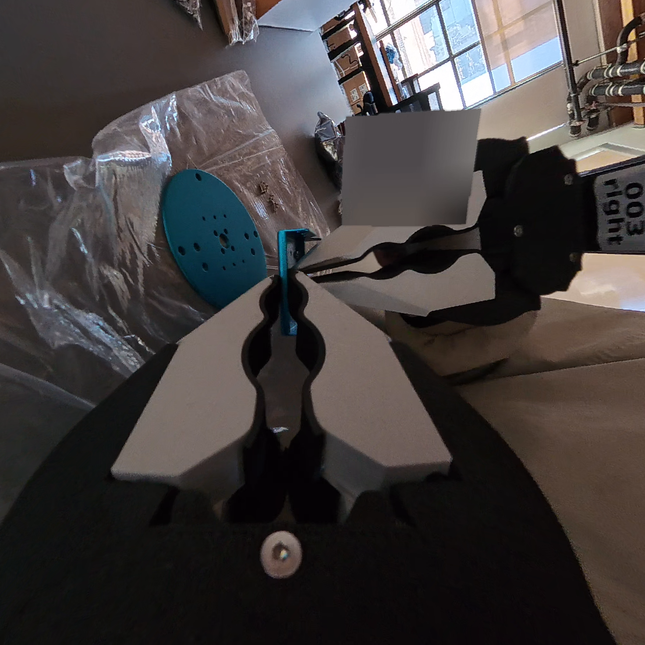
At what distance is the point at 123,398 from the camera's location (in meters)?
0.075

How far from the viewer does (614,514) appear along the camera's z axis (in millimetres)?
229

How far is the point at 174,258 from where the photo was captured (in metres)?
0.150

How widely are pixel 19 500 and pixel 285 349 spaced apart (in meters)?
0.166

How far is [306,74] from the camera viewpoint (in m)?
0.442

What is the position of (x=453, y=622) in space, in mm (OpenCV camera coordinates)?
(15, 37, 47)

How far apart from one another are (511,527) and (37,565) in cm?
7.3

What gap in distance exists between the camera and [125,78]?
0.483 ft

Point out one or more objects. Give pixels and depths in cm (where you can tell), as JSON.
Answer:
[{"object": "thin blue metal bracket", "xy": [286, 298], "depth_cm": 13.5}, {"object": "clear plastic bag", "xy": [51, 253]}]

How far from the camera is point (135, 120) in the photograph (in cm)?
13.2

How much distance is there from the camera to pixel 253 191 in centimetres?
23.3

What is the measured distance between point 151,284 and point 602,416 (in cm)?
30.1

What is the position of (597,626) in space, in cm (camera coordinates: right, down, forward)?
(3.5, 3.9, 5.2)

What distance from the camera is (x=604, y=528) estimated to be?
22.7 cm
